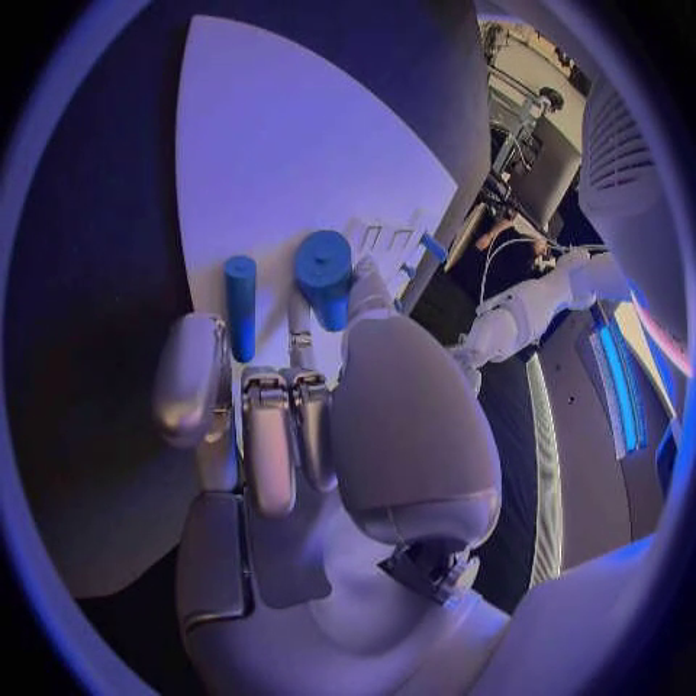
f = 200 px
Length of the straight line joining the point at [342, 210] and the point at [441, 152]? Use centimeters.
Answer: 15.7 centimeters
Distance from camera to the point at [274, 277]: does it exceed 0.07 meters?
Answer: yep
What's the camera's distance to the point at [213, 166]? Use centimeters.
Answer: 4.9 centimeters
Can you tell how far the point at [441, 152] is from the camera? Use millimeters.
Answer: 161 millimeters
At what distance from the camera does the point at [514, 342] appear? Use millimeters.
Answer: 319 millimeters
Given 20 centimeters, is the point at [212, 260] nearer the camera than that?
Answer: yep
